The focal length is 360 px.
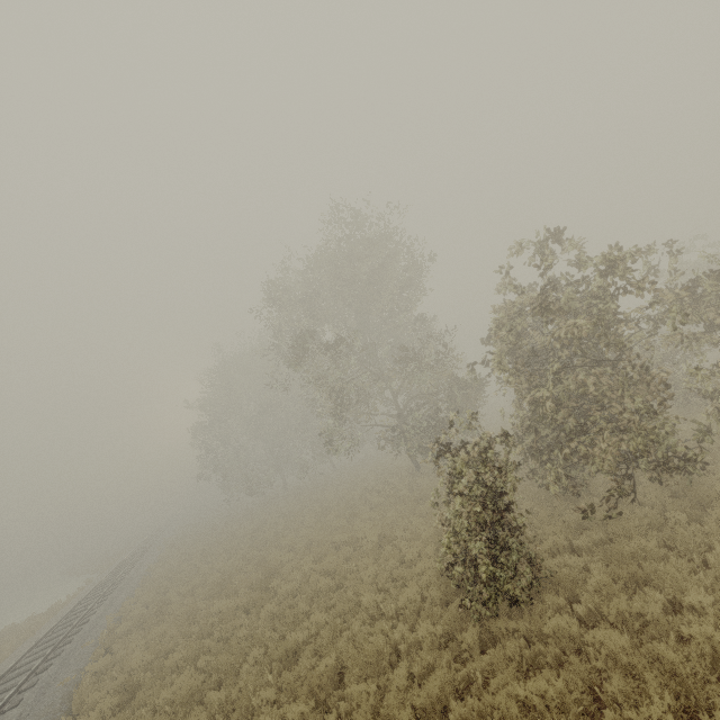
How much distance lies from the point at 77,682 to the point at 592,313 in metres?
19.4

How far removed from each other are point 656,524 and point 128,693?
46.4ft

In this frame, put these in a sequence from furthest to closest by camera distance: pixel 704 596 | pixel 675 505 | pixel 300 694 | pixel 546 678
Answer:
pixel 675 505 → pixel 300 694 → pixel 704 596 → pixel 546 678

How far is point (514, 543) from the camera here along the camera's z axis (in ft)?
22.0

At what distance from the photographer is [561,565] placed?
8.23 m

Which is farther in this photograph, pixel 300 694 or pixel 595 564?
pixel 595 564

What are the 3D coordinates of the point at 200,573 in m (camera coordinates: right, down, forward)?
(-8.70, 11.65, 19.67)

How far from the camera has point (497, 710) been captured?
506 centimetres

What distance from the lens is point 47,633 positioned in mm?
18047

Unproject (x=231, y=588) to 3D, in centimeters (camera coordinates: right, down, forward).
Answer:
(-524, 931, 1464)

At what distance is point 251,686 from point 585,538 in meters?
8.39

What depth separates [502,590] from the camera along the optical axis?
6.81 m

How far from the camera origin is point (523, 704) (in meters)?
5.43

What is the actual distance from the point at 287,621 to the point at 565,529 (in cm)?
807

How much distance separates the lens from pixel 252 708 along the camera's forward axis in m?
7.66

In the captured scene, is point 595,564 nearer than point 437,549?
Yes

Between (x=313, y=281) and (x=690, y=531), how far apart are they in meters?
21.0

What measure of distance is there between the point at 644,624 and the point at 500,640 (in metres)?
2.54

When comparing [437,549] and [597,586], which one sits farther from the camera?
[437,549]

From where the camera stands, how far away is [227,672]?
9.04 meters

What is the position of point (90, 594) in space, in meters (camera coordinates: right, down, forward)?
(-18.24, 15.88, 24.38)

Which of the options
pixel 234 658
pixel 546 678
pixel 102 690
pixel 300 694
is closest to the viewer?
pixel 546 678
